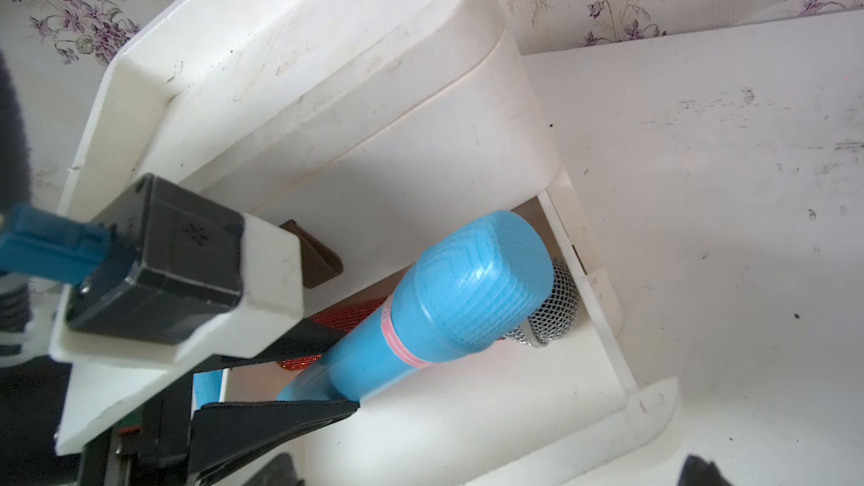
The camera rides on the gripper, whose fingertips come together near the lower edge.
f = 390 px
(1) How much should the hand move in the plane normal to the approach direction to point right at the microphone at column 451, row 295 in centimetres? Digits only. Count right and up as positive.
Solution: -1.1, +1.4
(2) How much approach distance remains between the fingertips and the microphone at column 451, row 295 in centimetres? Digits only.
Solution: 5.6
